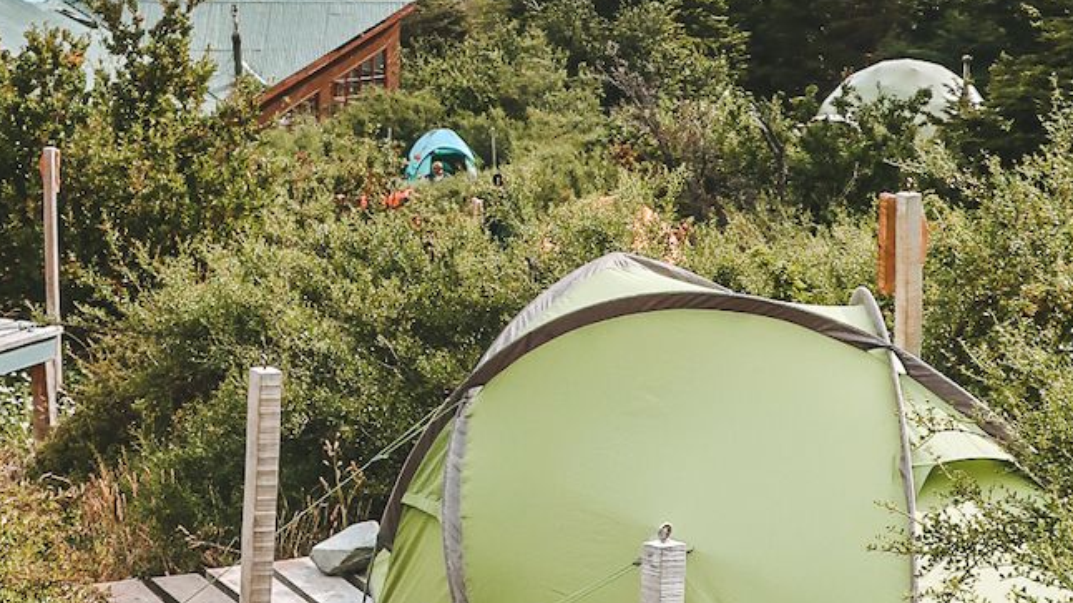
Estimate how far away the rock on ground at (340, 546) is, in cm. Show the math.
Edges: (310, 560), (379, 525)
True size: about 33.4 cm
Apparent size = sqrt((379 - 310)^2 + (560 - 525)^2) = 77 px
Focal length: about 1810 px
Depth = focal length * true size / apparent size = 1810 * 33.4 / 77 = 785.1 cm
